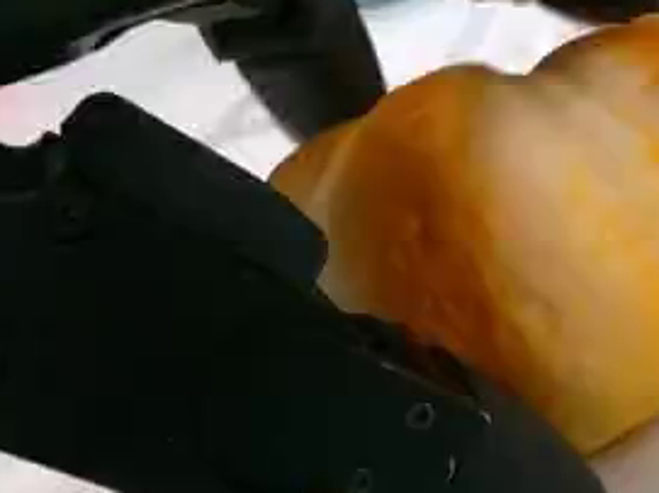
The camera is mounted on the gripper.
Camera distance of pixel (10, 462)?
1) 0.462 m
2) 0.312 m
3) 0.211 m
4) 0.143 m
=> 3
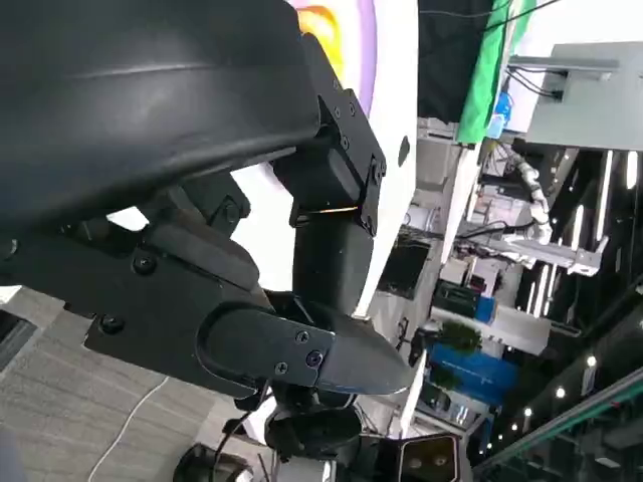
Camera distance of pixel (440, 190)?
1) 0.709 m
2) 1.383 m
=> 2
